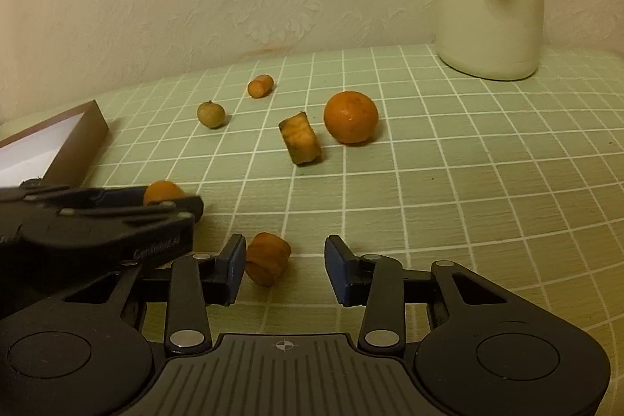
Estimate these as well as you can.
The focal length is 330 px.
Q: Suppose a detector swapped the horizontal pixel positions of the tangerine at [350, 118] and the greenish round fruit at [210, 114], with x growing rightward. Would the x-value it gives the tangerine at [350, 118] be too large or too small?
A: too small
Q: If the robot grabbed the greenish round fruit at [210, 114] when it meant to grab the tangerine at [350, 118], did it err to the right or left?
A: left
